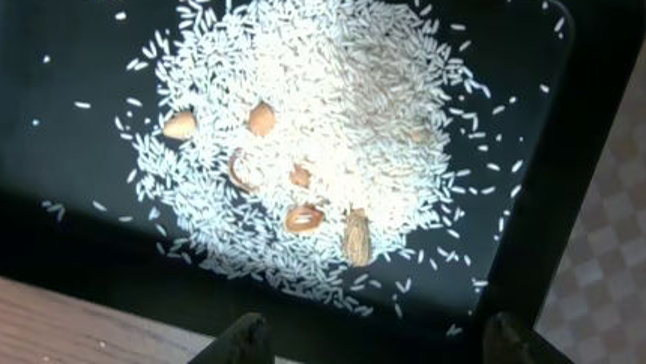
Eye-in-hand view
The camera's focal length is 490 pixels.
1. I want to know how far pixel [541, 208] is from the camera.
8.3 inches
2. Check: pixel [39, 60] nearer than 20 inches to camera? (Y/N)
Y
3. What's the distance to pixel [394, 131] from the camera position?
8.5 inches
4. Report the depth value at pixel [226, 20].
8.5 inches
